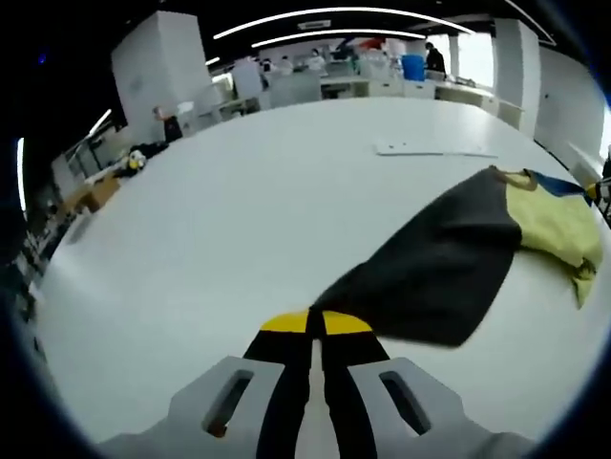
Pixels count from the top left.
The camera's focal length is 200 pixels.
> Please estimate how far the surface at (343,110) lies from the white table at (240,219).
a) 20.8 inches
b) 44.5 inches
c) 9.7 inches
a
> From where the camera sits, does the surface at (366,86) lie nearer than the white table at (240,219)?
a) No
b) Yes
a
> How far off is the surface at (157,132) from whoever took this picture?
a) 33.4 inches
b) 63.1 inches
a
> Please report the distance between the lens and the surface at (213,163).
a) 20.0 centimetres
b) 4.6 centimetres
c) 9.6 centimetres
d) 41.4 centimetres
d
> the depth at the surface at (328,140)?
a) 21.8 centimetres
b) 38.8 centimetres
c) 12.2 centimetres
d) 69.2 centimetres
b
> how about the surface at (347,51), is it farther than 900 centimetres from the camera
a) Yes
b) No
b
